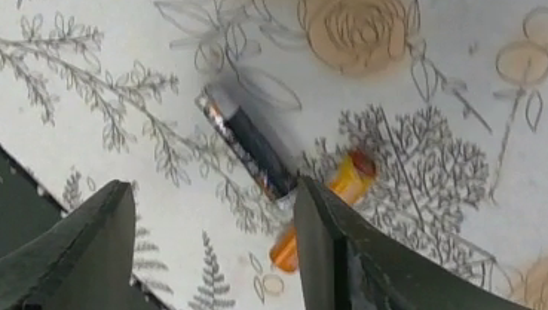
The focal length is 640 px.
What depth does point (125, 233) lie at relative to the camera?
138mm

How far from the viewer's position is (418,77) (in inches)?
6.79

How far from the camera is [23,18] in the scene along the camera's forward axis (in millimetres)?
186

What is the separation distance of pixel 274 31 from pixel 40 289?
0.11 m

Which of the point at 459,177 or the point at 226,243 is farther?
the point at 226,243

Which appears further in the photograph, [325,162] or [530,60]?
[325,162]

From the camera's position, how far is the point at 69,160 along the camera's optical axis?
20.6cm

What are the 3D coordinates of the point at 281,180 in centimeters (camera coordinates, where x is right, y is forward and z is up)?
(0.2, 18.8, -0.7)

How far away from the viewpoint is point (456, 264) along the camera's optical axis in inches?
7.73

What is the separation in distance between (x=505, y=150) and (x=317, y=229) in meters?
0.08

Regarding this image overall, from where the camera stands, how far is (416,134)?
0.590 feet

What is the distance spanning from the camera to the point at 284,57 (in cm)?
17.7

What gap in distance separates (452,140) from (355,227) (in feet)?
0.25

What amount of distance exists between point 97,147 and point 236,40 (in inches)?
2.36

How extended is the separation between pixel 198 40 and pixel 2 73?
2.64 inches

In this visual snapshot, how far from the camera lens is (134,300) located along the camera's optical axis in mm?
227

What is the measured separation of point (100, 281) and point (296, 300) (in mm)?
114

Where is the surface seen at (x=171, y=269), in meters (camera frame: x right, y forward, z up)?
(-0.035, 0.218, -0.038)

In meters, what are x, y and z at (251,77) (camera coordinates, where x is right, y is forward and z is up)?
(-0.007, 0.181, 0.022)

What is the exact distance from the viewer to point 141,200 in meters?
0.21
